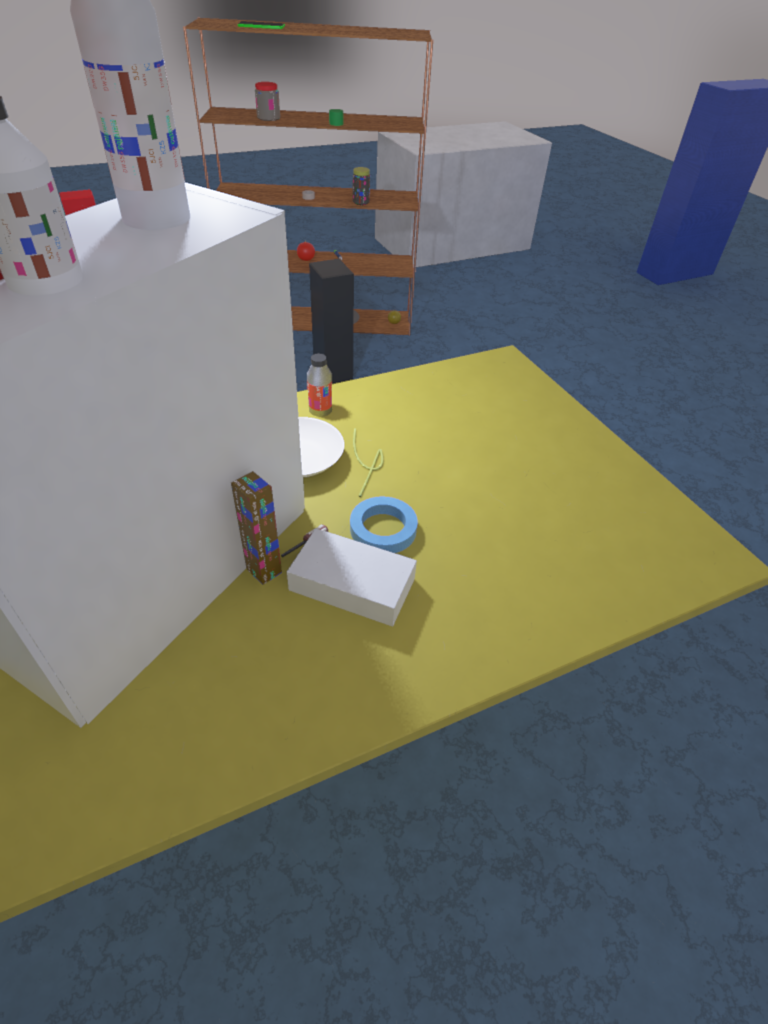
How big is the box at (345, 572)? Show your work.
Actual size ≈ 18.1 cm
Opposite edges: (297, 556), (406, 594)
Size in pixels = √((406 - 297)² + (594 - 556)²) = 115 px
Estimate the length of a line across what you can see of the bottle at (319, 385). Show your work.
Actual size ≈ 13.1 cm
Opposite edges: (319, 354), (319, 416)
Size in pixels = 416 - 354 = 62 px
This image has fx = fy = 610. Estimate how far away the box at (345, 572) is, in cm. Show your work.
Distance from the camera = focal length · actual size / size in pixels = 610 · 18.1 / 115 = 96.0 cm
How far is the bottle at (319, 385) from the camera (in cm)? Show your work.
Distance from the camera = focal length · actual size / size in pixels = 610 · 13.1 / 62 = 128.9 cm
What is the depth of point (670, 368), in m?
2.724
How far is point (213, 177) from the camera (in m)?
4.285
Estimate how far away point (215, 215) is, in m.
0.719
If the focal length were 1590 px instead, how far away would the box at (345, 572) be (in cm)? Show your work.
Distance from the camera = focal length · actual size / size in pixels = 1590 · 18.1 / 115 = 250.3 cm
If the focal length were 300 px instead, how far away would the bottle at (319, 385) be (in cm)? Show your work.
Distance from the camera = focal length · actual size / size in pixels = 300 · 13.1 / 62 = 63.4 cm
